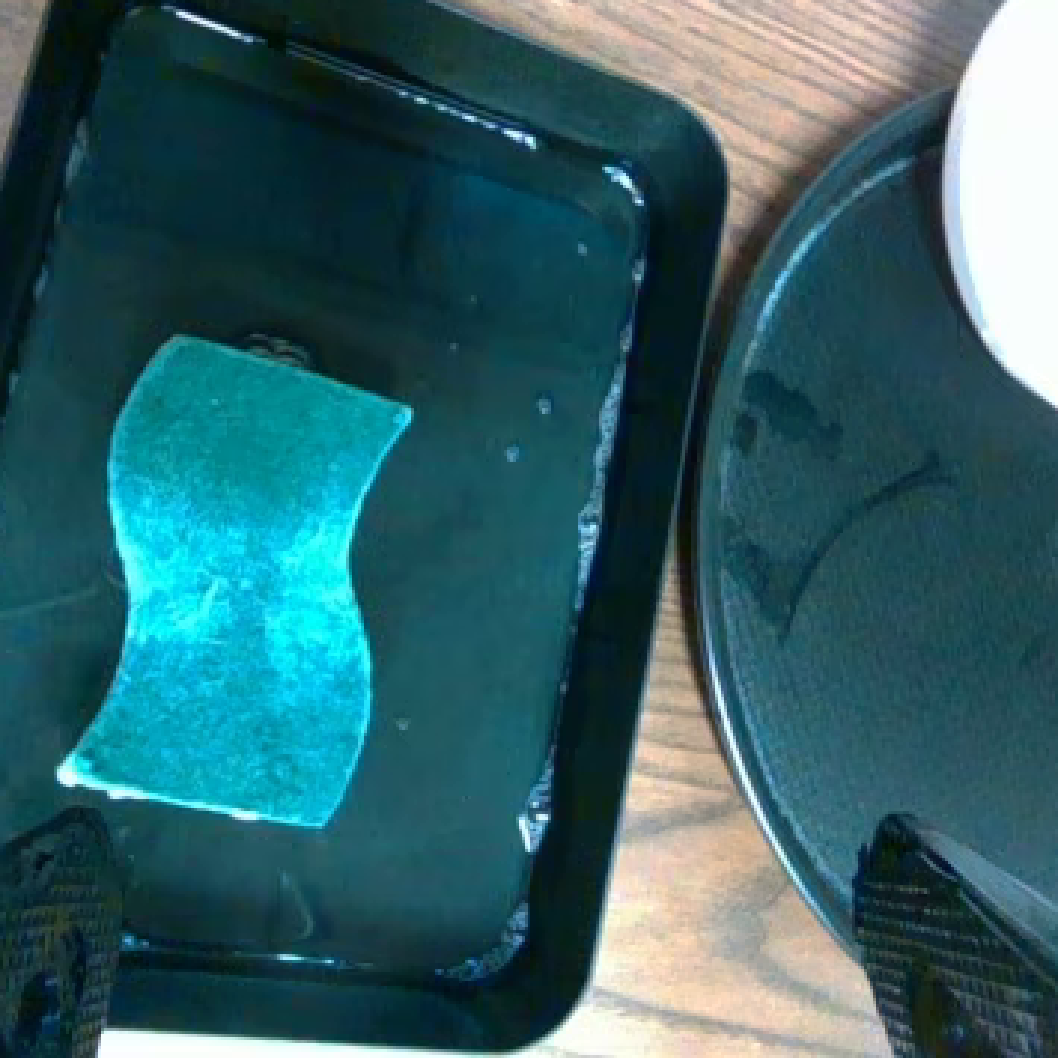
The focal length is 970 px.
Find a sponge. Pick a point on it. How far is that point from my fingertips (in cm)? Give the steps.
Where the fingertips would meet: pixel (480, 866), depth ≈ 9.5 cm
Sponge: pixel (239, 582), depth ≈ 24.8 cm
Ahead = object depth - fingertip depth = 24.8 - 9.5 = 15.3 cm
Right of the fingertips ≈ -6.3 cm
Down from the fingertips ≈ -1.9 cm
Straight-line distance = sqrt(ahead^2 + right^2 + down^2) = sqrt(15.3^2 + (-6.3)^2 + (-1.9)^2) = 16.7 cm
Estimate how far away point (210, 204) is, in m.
0.275
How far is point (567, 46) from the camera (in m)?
0.319
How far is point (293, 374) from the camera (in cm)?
25.3
